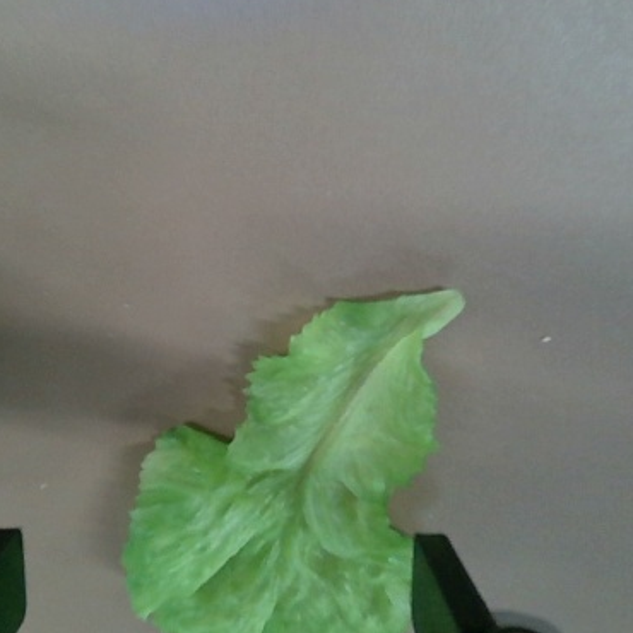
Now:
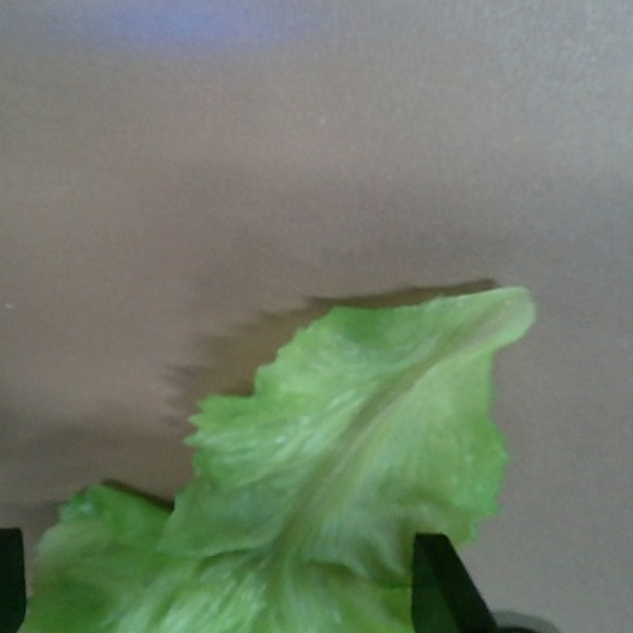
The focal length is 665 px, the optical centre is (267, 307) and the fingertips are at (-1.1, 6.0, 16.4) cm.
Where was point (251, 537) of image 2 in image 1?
[284, 461]
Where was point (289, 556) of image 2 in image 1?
[309, 478]
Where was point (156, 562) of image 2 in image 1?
[220, 476]
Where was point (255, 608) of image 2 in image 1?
[286, 515]
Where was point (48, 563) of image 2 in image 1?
[149, 476]
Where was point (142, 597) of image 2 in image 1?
[211, 499]
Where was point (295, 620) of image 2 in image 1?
[313, 523]
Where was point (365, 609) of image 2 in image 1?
[360, 518]
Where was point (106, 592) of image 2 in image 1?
[187, 495]
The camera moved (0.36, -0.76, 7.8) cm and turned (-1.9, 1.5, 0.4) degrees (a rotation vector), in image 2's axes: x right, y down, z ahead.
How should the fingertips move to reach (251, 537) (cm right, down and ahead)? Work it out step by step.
Same point in image 1: (284, 461)
Lens distortion: small
With the camera's turn undone = (284, 461) rotated by (1.9, -1.5, -0.4) degrees = (268, 438)
Shift in y = 438 − 537 = -99 px
Pixels from centre = 438 − 307 = 131 px
Depth = (focal length × move down − pixels from centre × move ahead) ÷ shift = (665 × (-0.76) − 131 × 7.8) ÷ (-99) = (-505.4 − 1021.8) ÷ (-99) = -1527.2 ÷ (-99) = 15.4 cm
Right of the camera = (x − centre x) × depth ÷ focal length = (251 − 267) × 15.4 ÷ 665 = -0.4 cm
Down from the camera = (y − centre y) × depth ÷ focal length = (537 − 307) × 15.4 ÷ 665 = 5.3 cm
Offset = (right, down, depth) − fingertips = (-0.4, 5.3, 15.4) − (-1.1, 6.0, 16.4) = (0.7, -0.7, -1.0) cm
Between the fingers? yes
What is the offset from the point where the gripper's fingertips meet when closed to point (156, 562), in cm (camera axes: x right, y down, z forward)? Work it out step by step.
Same point in image 1: (220, 476)
Lens distortion: small
With the camera's turn undone = (220, 476) rotated by (1.9, -1.5, -0.4) degrees = (204, 453)
Shift in y = 453 − 562 = -109 px
Pixels from centre = 453 − 307 = 146 px
Depth = (focal length × move down − pixels from centre × move ahead) ÷ shift = (665 × (-0.76) − 146 × 7.8) ÷ (-109) = (-505.4 − 1138.8) ÷ (-109) = -1644.2 ÷ (-109) = 15.1 cm
Right of the camera = (x − centre x) × depth ÷ focal length = (156 − 267) × 15.1 ÷ 665 = -2.5 cm
Down from the camera = (y − centre y) × depth ÷ focal length = (562 − 307) × 15.1 ÷ 665 = 5.8 cm
Offset = (right, down, depth) − fingertips = (-2.5, 5.8, 15.1) − (-1.1, 6.0, 16.4) = (-1.4, -0.2, -1.3) cm
Between the fingers? yes
